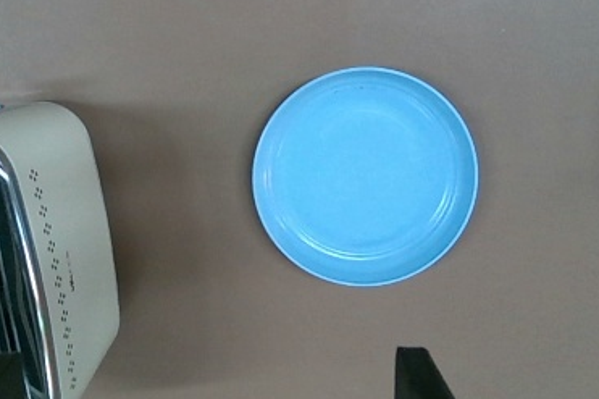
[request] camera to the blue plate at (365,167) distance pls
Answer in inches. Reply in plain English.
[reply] The distance from the camera to the blue plate at (365,167) is 22.4 inches.
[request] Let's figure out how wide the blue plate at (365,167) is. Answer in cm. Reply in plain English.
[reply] The true width of the blue plate at (365,167) is 19.9 centimeters.
